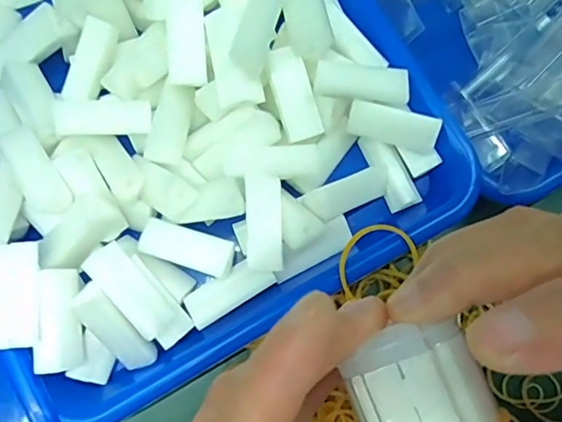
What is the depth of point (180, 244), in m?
0.248
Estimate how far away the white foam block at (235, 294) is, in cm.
25.6
